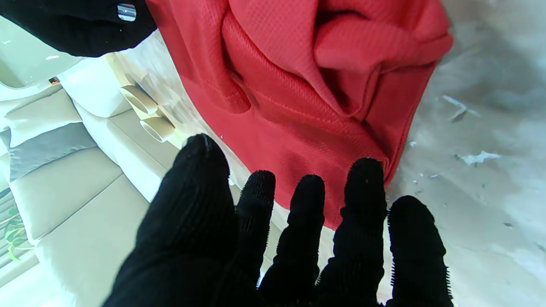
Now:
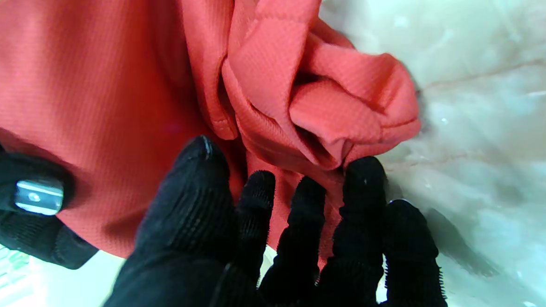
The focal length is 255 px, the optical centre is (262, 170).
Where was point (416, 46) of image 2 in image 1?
out of view
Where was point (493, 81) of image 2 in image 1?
out of view
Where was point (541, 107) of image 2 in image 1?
out of view
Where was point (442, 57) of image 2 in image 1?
out of view
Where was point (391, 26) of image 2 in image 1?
out of view
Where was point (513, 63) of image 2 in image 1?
out of view
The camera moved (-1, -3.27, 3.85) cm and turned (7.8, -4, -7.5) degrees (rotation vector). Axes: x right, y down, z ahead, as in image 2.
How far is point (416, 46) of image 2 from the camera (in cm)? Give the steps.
In image 1: out of view, so can't triangulate
Estimated depth ≈ 8.4 cm
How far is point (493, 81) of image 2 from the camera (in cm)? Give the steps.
In image 1: out of view, so can't triangulate
Estimated depth ≈ 7.0 cm
